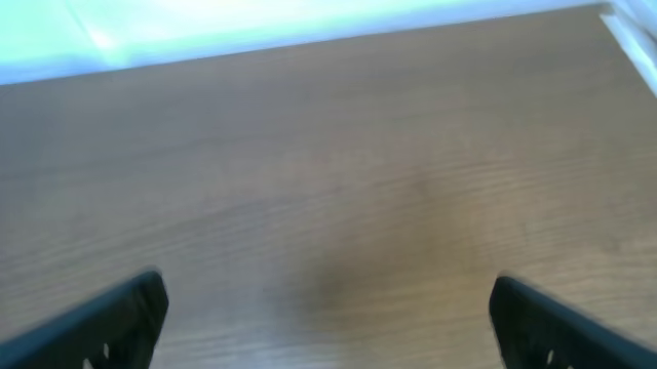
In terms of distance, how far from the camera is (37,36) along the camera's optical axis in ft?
1.415

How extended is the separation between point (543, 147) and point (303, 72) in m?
0.321

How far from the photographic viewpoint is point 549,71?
463 millimetres

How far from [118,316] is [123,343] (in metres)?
0.010

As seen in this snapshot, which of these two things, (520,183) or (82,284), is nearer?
(82,284)

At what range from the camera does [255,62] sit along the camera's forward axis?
487mm

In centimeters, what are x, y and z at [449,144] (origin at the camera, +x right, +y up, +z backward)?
(14.6, 5.3, -40.0)

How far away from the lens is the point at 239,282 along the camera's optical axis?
0.319m

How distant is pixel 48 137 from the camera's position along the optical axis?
1.378 feet

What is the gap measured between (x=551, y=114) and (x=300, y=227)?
34.8 cm

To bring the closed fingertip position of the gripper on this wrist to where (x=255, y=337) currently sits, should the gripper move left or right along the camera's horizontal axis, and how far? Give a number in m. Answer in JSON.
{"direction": "left", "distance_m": 0.063}

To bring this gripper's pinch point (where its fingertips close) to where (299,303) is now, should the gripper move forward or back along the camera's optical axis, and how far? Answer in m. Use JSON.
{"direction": "forward", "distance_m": 0.208}

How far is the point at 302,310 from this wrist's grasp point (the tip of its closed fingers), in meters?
0.220

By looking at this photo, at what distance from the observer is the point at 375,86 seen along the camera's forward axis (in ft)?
1.493

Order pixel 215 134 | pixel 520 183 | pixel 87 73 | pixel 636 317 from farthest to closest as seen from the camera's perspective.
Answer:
pixel 87 73, pixel 215 134, pixel 520 183, pixel 636 317

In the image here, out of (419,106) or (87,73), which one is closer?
(419,106)

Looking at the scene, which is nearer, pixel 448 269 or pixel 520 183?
pixel 448 269

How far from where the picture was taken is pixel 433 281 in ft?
1.032

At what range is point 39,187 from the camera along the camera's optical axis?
0.381 m

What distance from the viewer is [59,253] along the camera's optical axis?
0.338 meters

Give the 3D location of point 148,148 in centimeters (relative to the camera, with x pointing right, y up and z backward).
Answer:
(-21.8, 4.9, -40.8)

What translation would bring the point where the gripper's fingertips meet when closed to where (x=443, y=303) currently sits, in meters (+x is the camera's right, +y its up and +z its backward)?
(0.106, -0.074, -0.204)

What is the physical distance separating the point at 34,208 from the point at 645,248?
634 millimetres

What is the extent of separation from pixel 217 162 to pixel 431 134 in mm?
259

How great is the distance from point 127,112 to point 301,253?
308 mm

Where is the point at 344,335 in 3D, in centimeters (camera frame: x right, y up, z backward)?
(1.5, -12.8, -29.1)

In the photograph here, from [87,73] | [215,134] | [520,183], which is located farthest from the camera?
[87,73]
